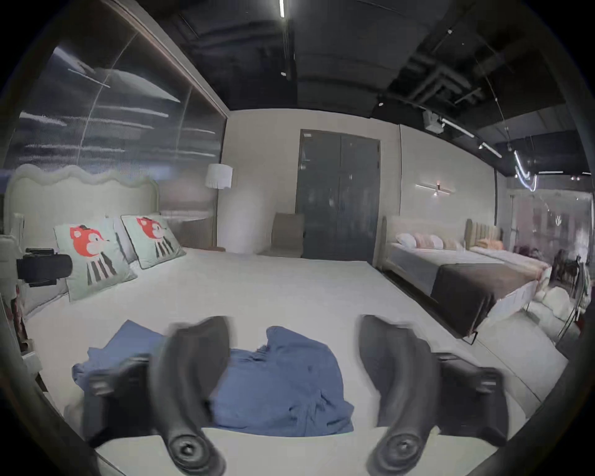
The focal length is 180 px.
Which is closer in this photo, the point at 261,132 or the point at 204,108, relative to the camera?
the point at 204,108

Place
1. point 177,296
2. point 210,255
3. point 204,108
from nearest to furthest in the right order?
point 177,296
point 210,255
point 204,108

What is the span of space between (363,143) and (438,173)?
1.779 meters

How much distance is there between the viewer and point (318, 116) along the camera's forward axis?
262.4 centimetres

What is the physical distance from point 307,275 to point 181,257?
0.919 metres

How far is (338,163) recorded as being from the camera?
276.3 cm

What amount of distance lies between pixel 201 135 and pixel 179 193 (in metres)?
0.989

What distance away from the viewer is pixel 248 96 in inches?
100.90

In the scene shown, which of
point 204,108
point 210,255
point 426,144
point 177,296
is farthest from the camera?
point 426,144

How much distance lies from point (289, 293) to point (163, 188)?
176.2 centimetres

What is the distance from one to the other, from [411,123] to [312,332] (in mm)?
4089

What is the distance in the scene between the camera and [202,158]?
7.172 feet

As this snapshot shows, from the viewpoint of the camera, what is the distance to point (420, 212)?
2.814 meters

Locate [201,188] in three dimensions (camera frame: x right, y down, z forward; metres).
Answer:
(-1.425, -0.744, 2.302)

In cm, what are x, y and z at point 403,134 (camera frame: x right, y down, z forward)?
(203.4, -202.5, 260.8)

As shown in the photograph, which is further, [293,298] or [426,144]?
[426,144]

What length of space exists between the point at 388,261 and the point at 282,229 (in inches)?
71.07

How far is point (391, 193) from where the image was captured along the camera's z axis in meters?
2.819

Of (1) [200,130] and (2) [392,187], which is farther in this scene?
(2) [392,187]

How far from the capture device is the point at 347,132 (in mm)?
2668

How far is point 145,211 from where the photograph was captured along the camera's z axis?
1.194 m

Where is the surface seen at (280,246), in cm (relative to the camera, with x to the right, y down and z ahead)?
(-19.3, 9.1, 202.9)

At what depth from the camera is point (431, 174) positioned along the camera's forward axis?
8.872 feet
